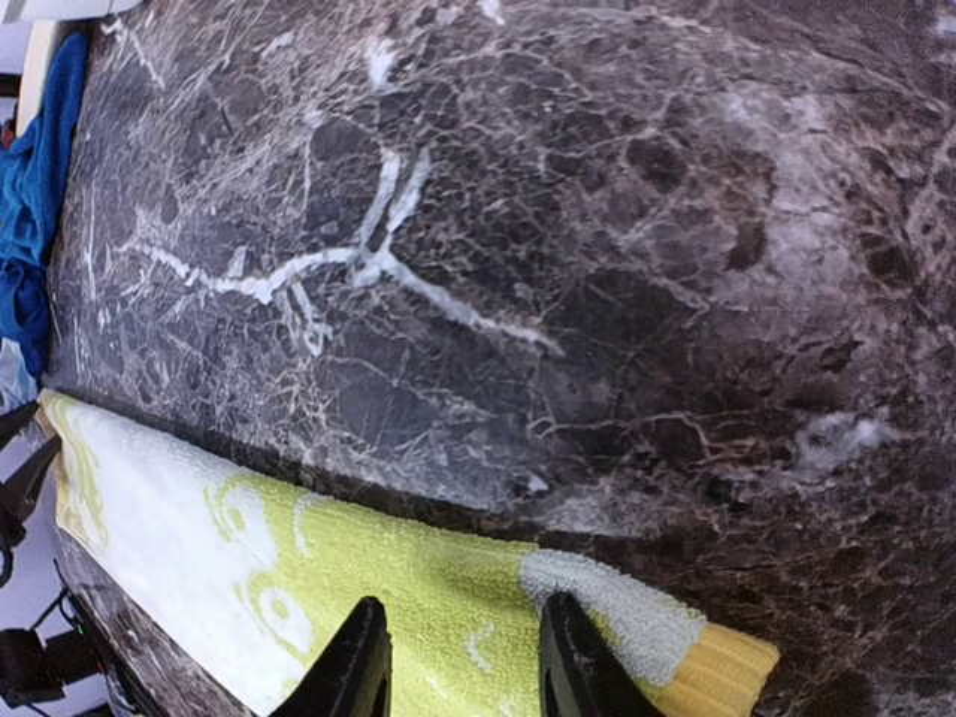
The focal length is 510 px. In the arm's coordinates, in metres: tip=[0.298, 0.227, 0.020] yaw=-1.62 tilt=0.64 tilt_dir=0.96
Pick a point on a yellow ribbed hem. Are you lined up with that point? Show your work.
Yellow ribbed hem: pixel (725, 671)
Going straight down, the gripper lands at: (483, 603)
Error right in the image: about 0.051 m
Error up in the image: about -0.002 m
Image right, in the arm's axes = (cos(yaw), sin(yaw)) = (cos(-1.62), sin(-1.62)) = (-0.049, -0.999)
Image up, in the arm's axes = (-sin(yaw), cos(yaw)) = (0.999, -0.049)
Move = error right * image right + error up * image up = 0.051 * (-0.049, -0.999) + (-0.002) * (0.999, -0.049) = (-0.004, -0.051) m
New position = tip + move = (0.298, 0.227) + (-0.004, -0.051) = (0.294, 0.176) m
Distance to move = sqrt((-0.004)^2 + (-0.051)^2) = 0.051 m
Lined up (within 0.02 m)? 0.051 >= 0.02, so no
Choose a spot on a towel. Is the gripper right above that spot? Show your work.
Towel: pixel (250, 566)
Going straight down, the gripper lands at: (483, 603)
Error right in the image: about -0.090 m
Error up in the image: about -0.023 m (measured parallel to the ground, though from here the point appears above the landing spot)
Image right, in the arm's axes = (cos(yaw), sin(yaw)) = (cos(-1.62), sin(-1.62)) = (-0.049, -0.999)
Image up, in the arm's axes = (-sin(yaw), cos(yaw)) = (0.999, -0.049)
Move = error right * image right + error up * image up = -0.090 * (-0.049, -0.999) + (-0.023) * (0.999, -0.049) = (-0.019, 0.091) m
New position = tip + move = (0.298, 0.227) + (-0.019, 0.091) = (0.279, 0.318) m
Distance to move = sqrt((-0.019)^2 + 0.091^2) = 0.093 m
Lined up (within 0.02 m)? 0.093 >= 0.02, so no
